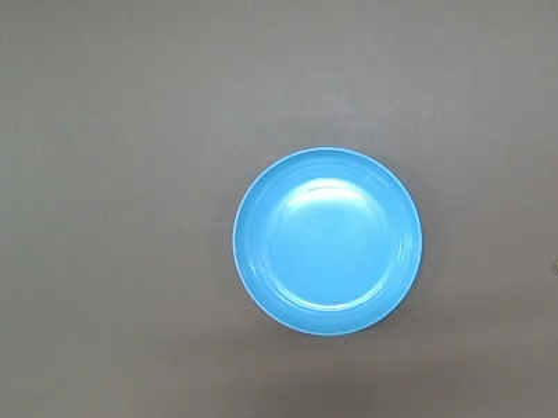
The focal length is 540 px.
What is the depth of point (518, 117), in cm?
57.8
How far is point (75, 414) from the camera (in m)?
0.603
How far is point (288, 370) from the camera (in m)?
0.601
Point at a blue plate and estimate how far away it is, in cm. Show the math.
Position in the image: (325, 236)
Endpoints: (233, 242), (421, 242)
Size in the image = 421 - 233 = 188 px
Physical size ~ 19.7 cm
Distance = focal length * physical size / size in the image = 540 * 19.7 / 188 = 56.6 cm
